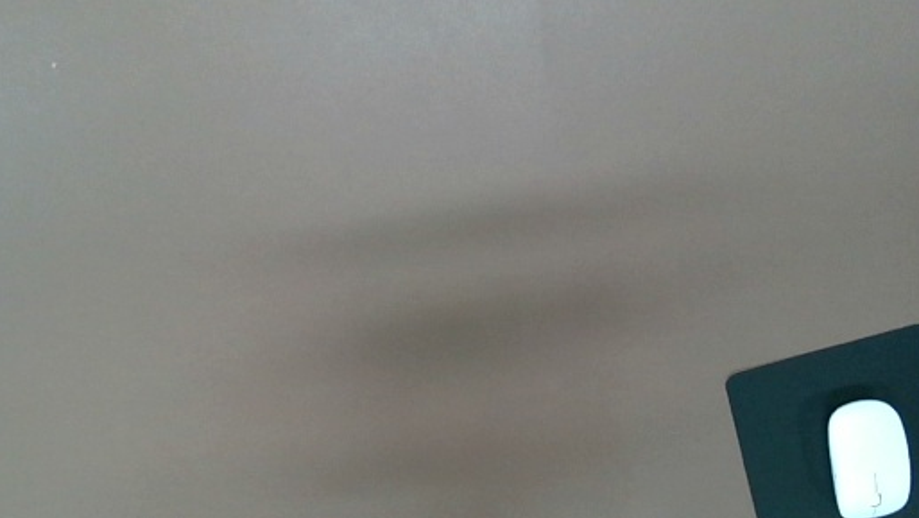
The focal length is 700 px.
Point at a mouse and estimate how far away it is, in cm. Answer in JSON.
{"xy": [867, 443], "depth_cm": 56.3}
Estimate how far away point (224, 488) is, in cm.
63.3
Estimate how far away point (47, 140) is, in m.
0.55
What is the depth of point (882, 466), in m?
0.57
